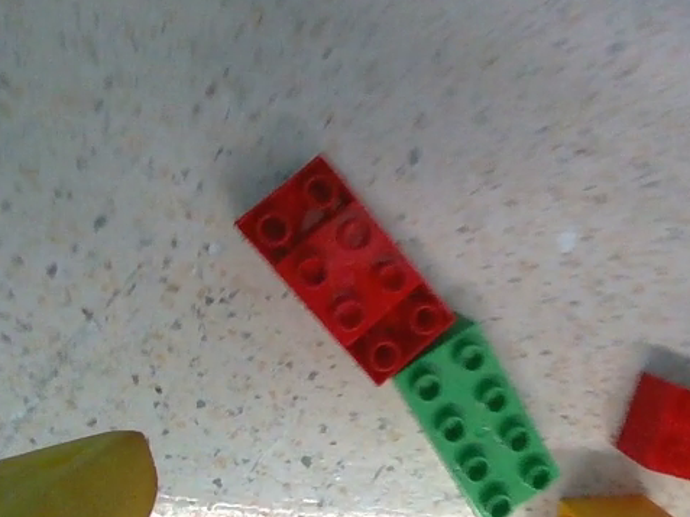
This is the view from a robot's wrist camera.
How broad is the green brick at column 457, row 392? Round it. Answer in a sentence.
Answer:
It measures about 0.03 metres.
What depth would a depth sensor at the camera report for the green brick at column 457, row 392? Round it. Answer in a sentence.
Answer:
Its depth is about 0.17 metres.
